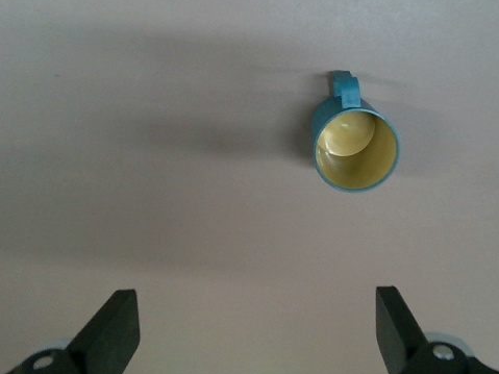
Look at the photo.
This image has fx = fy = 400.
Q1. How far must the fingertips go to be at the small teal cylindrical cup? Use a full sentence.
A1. The straight-line distance between the gripper tips and the small teal cylindrical cup is 12.8 inches.

